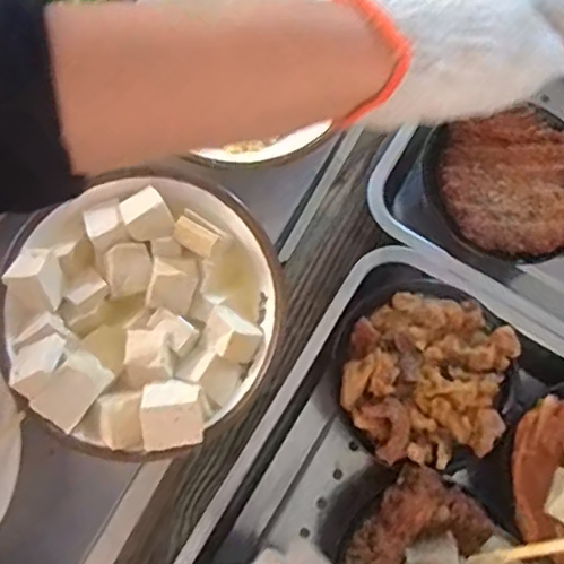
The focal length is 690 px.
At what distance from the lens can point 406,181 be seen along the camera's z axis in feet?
1.96

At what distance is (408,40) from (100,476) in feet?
1.25

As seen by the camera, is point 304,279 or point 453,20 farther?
point 304,279

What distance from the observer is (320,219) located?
592mm

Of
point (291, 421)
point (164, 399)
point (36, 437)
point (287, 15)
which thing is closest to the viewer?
point (287, 15)

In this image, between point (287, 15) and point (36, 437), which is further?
point (36, 437)

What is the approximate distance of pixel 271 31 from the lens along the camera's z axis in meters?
0.24

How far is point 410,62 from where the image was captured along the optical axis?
0.25 m

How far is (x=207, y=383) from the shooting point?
1.439 ft

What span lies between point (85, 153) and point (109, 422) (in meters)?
0.22

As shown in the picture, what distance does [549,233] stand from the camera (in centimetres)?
53.6

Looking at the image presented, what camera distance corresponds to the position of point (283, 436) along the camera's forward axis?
554mm

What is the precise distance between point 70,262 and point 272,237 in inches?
6.56

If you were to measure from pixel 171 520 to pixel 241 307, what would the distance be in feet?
0.64

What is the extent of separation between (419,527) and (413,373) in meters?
0.10

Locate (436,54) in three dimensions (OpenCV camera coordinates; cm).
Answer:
(5.7, -8.5, 25.3)

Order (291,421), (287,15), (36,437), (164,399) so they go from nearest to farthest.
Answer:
1. (287,15)
2. (164,399)
3. (36,437)
4. (291,421)

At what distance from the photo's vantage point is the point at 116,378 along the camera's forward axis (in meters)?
0.45

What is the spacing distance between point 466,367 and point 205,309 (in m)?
0.19

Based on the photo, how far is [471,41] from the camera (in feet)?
0.85

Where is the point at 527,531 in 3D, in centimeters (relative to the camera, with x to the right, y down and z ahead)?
(15.5, 15.6, 48.5)

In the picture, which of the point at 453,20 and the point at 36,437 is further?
the point at 36,437

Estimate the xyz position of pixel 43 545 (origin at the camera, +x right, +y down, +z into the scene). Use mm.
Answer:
(-168, 180, 501)
